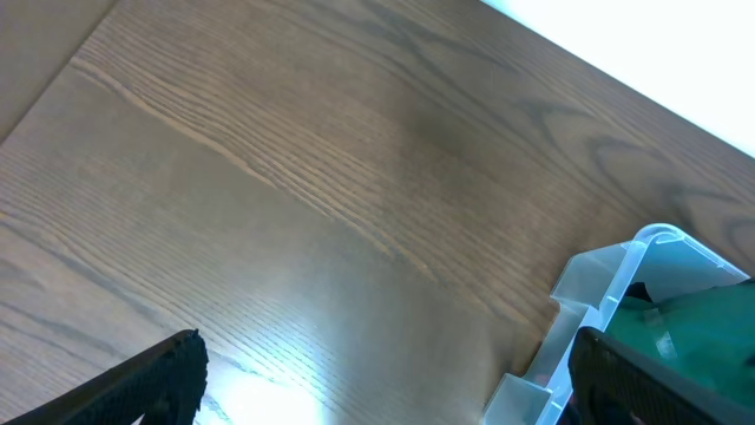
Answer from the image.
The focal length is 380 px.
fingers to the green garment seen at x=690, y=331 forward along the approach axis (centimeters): 18.3
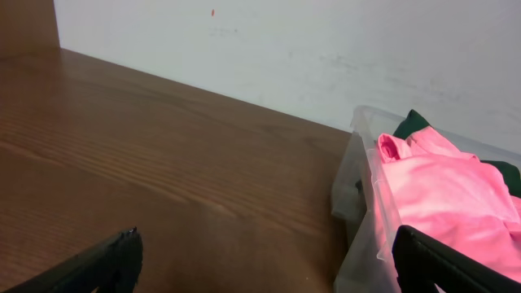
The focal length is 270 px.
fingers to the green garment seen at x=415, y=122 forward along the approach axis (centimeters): 24.3
